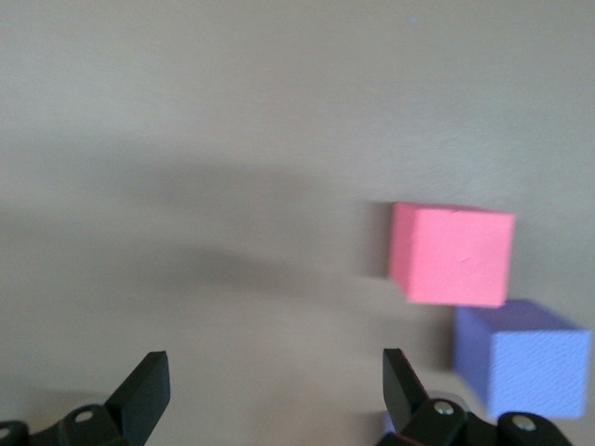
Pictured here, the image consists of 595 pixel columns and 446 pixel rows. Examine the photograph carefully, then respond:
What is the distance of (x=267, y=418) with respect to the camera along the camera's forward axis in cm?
30.9

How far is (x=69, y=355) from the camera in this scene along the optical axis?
0.308 meters

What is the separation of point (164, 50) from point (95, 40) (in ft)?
0.177

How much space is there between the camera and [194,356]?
305 millimetres

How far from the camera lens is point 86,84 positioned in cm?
27.8

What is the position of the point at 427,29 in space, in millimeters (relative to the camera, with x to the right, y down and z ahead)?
(93, -140, 260)

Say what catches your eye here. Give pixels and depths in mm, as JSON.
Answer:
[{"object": "purple cube", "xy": [523, 358], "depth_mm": 238}]

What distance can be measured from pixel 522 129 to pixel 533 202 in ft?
0.183

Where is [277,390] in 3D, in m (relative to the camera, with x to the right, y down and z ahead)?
(-0.017, 0.141, 0.305)

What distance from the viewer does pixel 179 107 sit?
0.909 feet

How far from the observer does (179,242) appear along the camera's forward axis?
29.2cm

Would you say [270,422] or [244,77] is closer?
[244,77]

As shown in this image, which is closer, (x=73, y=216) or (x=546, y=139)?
(x=546, y=139)

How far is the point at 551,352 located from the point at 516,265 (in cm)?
6.9

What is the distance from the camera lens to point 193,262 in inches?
11.54

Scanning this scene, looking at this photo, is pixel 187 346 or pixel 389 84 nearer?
pixel 389 84

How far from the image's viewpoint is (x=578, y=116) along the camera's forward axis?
262 millimetres

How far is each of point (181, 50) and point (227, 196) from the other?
4.50 inches
